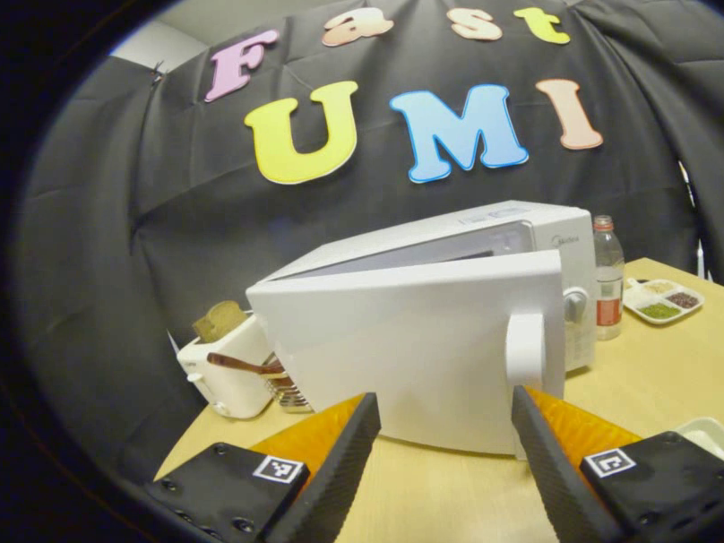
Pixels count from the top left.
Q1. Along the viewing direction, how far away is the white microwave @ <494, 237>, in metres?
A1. About 0.299 m from the camera.

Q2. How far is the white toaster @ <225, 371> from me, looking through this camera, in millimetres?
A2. About 466 mm.

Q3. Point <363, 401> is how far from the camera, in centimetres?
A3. Looks like 13.6 cm.

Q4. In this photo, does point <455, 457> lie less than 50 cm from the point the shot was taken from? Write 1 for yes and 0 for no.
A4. 1

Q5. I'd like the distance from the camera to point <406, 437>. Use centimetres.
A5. Its depth is about 30.1 cm.

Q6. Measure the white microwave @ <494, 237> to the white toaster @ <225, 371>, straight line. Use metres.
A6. Straight line: 0.514 m.

